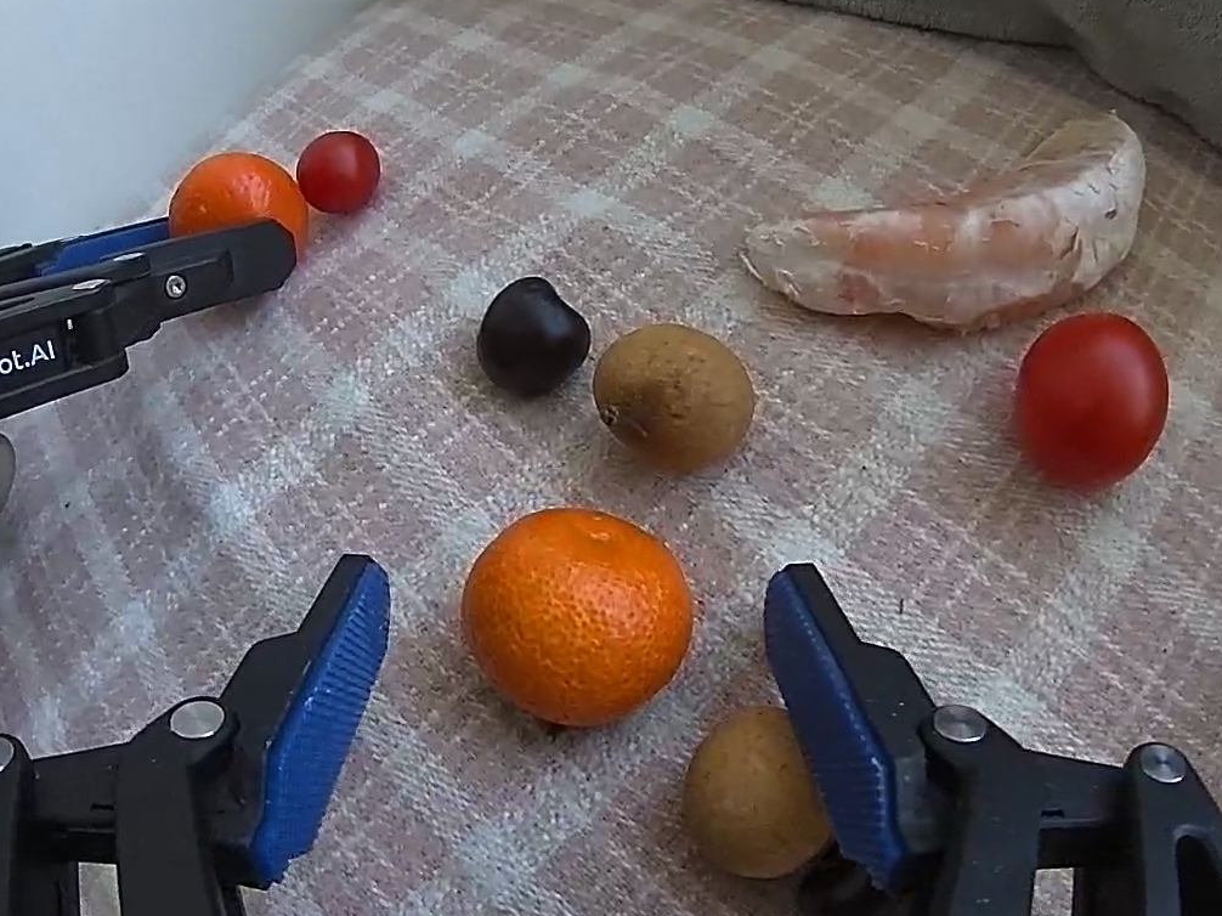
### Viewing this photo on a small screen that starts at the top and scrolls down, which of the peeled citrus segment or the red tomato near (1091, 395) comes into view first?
The peeled citrus segment

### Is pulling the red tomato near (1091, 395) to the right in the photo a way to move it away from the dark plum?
Yes

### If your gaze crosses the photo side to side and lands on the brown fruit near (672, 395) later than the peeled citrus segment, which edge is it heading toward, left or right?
Left

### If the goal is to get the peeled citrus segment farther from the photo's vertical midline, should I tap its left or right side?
Left

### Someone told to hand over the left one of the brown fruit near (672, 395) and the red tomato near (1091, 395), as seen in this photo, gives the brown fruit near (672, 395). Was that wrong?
No

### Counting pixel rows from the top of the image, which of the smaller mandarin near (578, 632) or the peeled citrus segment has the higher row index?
The smaller mandarin

